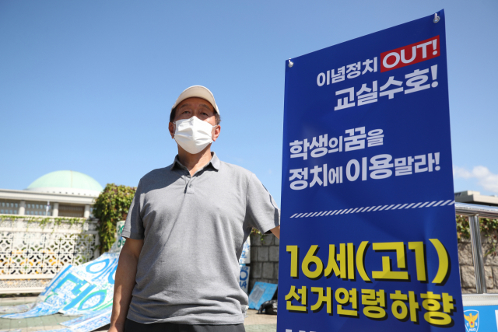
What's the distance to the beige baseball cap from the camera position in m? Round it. The camera sees the beige baseball cap at a depth of 2.3 m.
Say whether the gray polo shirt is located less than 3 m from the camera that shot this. Yes.
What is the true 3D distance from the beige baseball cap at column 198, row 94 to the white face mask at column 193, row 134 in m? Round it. The distance separating the beige baseball cap at column 198, row 94 and the white face mask at column 193, row 134 is roughly 0.2 m.
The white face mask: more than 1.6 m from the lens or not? Yes.
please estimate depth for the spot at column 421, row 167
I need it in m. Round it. The depth of the spot at column 421, row 167 is 1.7 m.
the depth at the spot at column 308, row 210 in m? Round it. From where the picture was taken, the spot at column 308, row 210 is about 1.9 m away.
